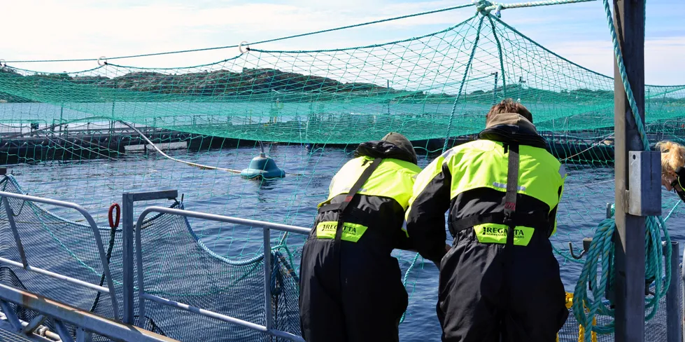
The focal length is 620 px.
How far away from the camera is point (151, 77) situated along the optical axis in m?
10.4

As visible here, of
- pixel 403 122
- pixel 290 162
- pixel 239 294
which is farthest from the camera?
pixel 290 162

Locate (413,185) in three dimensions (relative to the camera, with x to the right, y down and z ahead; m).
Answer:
(0.39, 0.08, 3.39)

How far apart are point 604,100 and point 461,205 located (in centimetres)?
1427

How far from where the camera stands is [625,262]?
2905mm

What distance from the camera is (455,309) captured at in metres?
2.82

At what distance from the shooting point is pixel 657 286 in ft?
9.69

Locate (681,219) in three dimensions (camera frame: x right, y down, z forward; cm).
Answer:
(958, 136, 1760)

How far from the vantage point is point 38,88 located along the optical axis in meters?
12.1

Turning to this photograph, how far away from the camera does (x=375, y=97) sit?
35.3 feet

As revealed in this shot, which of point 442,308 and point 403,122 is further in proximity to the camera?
point 403,122

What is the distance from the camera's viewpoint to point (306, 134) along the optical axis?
31.2 feet

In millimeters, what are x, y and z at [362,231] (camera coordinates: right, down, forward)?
(104, 309, 3181)

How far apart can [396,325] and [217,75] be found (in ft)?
31.8

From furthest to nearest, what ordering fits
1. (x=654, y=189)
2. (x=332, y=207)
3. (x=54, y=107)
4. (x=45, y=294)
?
1. (x=54, y=107)
2. (x=45, y=294)
3. (x=332, y=207)
4. (x=654, y=189)

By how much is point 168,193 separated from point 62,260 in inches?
69.0

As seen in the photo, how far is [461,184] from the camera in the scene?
291 cm

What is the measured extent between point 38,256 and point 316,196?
16814 mm

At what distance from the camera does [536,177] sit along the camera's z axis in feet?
9.38

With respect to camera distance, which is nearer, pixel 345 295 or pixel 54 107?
pixel 345 295

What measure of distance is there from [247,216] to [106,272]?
15.5m

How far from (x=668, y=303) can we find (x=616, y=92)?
1.15m
